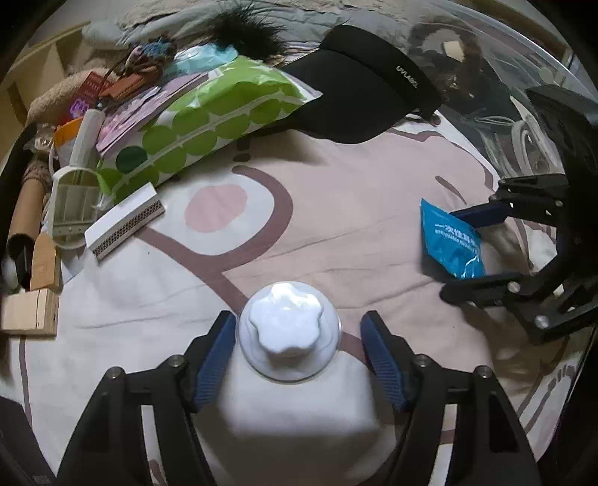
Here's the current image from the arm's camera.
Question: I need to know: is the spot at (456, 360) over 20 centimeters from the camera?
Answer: No

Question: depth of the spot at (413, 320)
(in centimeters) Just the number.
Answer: 11.6

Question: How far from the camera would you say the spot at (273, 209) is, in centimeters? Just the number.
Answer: 14.7

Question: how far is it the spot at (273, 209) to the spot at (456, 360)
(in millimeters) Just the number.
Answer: 152

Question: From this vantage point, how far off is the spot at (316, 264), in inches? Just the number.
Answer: 5.1

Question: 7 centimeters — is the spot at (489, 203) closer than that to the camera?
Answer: No

